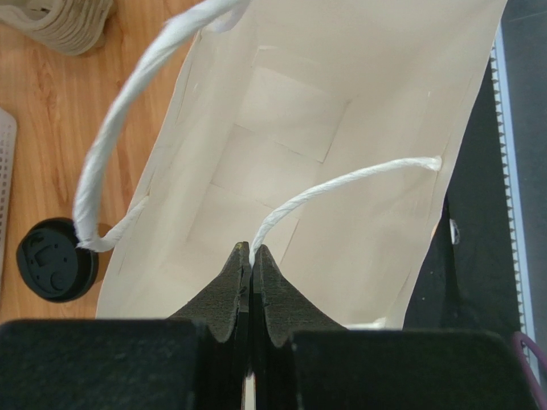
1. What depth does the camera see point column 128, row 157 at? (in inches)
Looks like 17.8 inches.
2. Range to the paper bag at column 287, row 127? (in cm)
The paper bag at column 287, row 127 sits about 35.0 centimetres away.
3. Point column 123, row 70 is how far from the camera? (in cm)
Approximately 45.1 centimetres.
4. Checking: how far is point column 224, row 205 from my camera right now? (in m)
Close to 0.344 metres.
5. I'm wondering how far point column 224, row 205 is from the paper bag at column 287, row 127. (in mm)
That's roughly 94 millimetres.
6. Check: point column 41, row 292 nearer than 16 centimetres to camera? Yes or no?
no
